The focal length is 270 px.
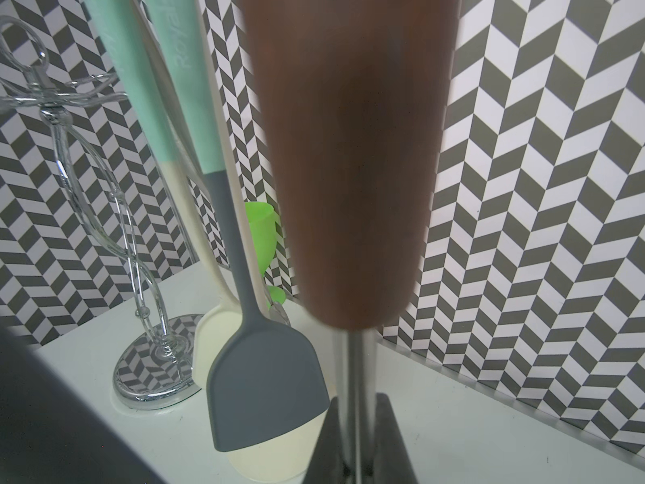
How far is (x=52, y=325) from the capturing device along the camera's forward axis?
1.649ft

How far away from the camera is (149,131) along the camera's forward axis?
0.129 m

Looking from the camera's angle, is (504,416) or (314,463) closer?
(314,463)

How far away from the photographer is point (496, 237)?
0.278m

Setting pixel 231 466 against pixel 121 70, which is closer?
pixel 121 70

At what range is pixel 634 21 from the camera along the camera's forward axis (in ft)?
0.573

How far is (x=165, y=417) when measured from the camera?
34.1 cm

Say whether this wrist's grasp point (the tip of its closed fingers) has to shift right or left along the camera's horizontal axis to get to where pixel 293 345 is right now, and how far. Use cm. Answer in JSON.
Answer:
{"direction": "left", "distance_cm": 3.3}

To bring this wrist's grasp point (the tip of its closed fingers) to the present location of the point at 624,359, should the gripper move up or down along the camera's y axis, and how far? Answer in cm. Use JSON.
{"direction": "down", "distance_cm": 5.5}

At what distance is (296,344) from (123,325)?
42.2 centimetres

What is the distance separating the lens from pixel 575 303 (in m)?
0.258

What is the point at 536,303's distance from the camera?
0.912ft

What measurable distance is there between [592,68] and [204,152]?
274 millimetres

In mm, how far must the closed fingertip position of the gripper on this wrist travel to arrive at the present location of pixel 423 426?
303

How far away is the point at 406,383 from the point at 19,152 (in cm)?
64.3

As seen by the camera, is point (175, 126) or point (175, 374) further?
point (175, 374)

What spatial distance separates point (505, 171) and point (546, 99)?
59 mm

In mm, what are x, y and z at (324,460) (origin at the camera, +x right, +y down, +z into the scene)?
(1, 47, 61)

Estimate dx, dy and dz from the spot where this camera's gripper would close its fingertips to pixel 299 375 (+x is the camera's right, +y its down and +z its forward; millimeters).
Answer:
(-28, 53, 137)

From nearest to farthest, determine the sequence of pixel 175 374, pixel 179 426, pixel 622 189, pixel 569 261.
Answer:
pixel 622 189 → pixel 569 261 → pixel 179 426 → pixel 175 374

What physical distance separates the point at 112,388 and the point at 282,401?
30.8cm

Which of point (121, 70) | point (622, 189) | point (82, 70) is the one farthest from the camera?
point (82, 70)

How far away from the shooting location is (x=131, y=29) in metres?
0.114

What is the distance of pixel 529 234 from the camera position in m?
0.259

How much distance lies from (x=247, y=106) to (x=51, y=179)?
333 millimetres

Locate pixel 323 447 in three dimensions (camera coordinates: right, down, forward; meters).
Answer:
(0.000, 0.047, 0.065)

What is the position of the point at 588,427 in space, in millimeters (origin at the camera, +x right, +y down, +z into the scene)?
(315, 205, 299)
